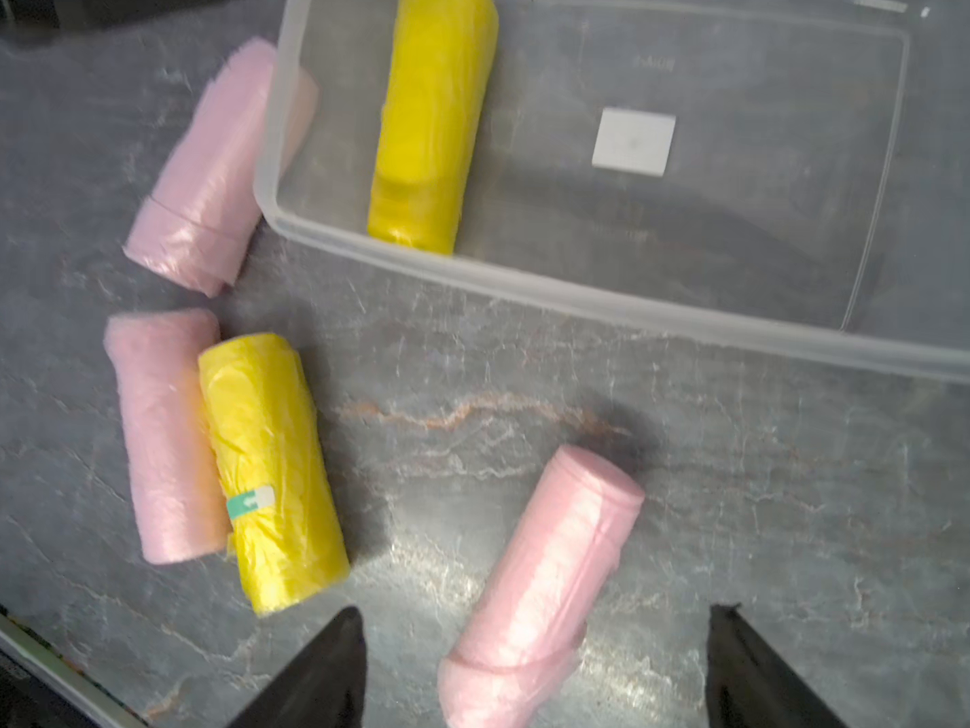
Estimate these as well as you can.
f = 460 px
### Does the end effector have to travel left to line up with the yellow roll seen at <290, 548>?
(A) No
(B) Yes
(B)

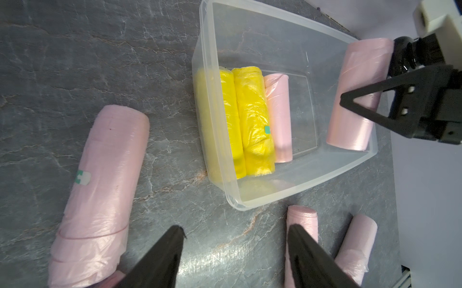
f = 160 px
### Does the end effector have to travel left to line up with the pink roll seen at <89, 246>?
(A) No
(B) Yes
(B)

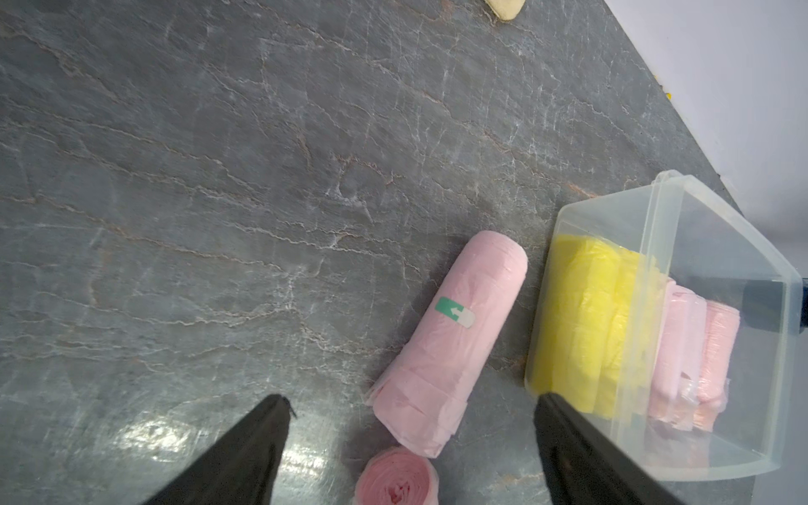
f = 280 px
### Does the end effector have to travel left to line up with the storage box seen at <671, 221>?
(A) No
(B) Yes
(A)

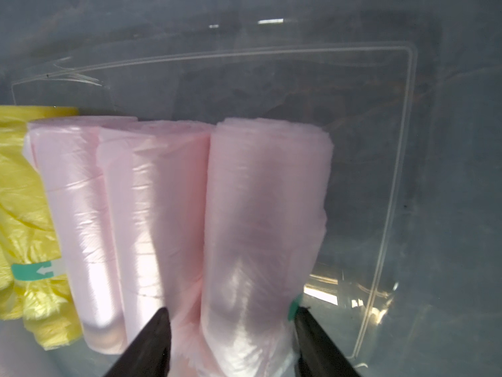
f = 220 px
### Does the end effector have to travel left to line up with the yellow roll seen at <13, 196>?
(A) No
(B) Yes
(B)

